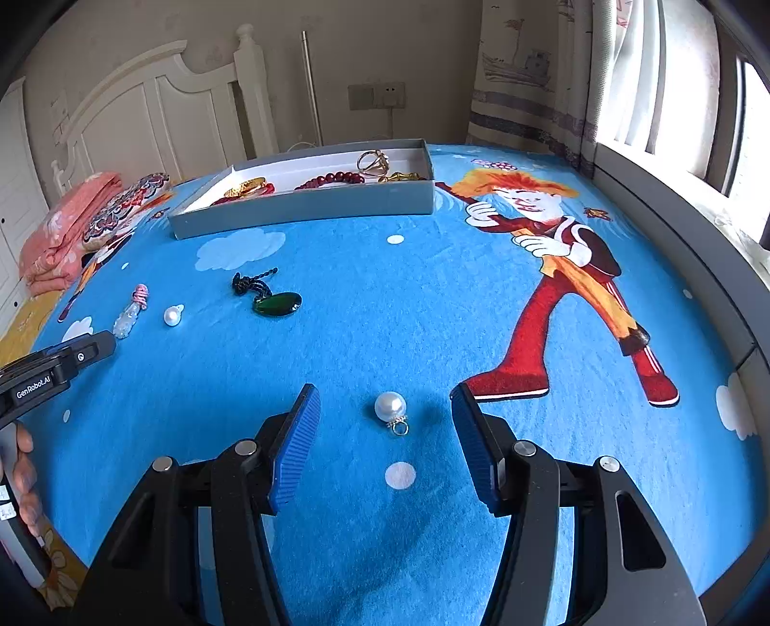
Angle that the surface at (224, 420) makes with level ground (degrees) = 0
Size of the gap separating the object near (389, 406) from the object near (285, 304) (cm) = 8.3
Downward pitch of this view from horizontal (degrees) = 46
